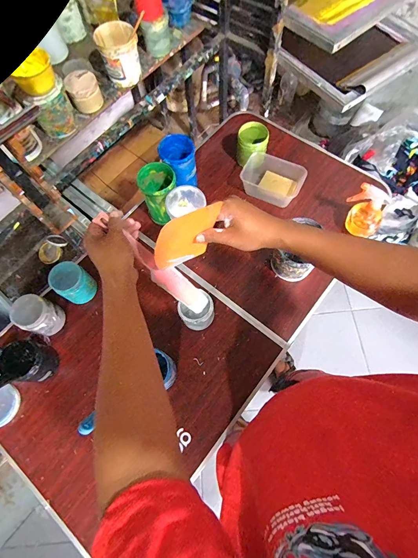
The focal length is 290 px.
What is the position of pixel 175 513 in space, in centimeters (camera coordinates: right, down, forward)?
(-2.4, 16.7, 20.6)

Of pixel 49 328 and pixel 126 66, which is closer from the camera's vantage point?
pixel 49 328

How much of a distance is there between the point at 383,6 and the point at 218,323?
1.241 m

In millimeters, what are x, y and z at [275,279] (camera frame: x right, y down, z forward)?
(179, 1, 776)

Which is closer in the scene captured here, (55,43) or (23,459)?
(23,459)

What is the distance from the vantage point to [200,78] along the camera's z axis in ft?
4.826

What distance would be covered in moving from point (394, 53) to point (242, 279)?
946mm

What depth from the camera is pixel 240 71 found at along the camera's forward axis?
63.13 inches

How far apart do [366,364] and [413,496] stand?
130.7 cm

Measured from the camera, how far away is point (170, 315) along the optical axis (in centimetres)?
73.9

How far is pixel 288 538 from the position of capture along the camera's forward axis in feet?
0.643

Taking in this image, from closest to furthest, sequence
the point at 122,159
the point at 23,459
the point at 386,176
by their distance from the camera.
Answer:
the point at 23,459 → the point at 386,176 → the point at 122,159

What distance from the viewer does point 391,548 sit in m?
0.176

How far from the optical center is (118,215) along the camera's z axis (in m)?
0.451

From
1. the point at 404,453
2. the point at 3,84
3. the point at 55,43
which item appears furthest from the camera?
the point at 55,43

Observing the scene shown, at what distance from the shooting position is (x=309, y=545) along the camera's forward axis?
0.186 m

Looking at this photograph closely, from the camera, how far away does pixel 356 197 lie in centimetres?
72.8

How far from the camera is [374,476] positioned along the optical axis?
22.6cm

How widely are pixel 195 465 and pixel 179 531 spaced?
51.3 centimetres

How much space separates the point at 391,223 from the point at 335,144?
0.699 meters

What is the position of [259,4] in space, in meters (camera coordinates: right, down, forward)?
(0.162, -0.874, 0.926)

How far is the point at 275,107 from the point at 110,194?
1.057 meters

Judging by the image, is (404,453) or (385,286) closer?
(404,453)
